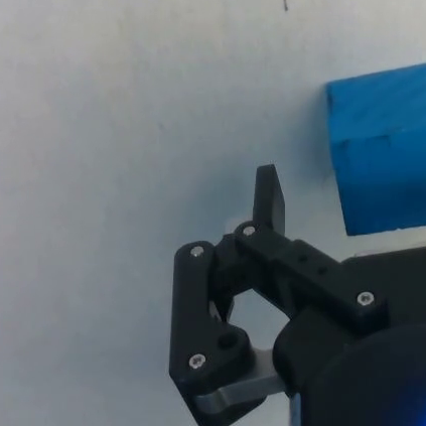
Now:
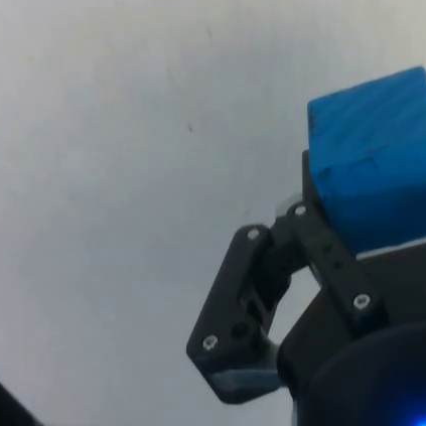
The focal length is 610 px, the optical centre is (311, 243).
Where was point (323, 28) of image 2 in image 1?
out of view
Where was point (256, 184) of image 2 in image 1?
hidden
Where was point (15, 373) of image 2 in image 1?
out of view
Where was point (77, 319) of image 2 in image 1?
[27, 303]
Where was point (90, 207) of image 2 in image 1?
[84, 123]
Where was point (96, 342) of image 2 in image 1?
[50, 340]
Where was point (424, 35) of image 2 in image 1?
out of view
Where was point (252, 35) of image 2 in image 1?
out of view
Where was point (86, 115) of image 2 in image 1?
out of view
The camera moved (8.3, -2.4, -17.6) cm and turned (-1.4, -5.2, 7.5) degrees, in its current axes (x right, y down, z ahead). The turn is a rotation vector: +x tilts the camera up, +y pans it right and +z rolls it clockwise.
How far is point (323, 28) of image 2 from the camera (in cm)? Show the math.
Match in image 1: out of view, so can't triangulate
Depth ≈ 37.9 cm
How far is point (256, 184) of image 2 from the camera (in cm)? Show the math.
Match in image 1: hidden, so can't triangulate
Depth ≈ 45.8 cm
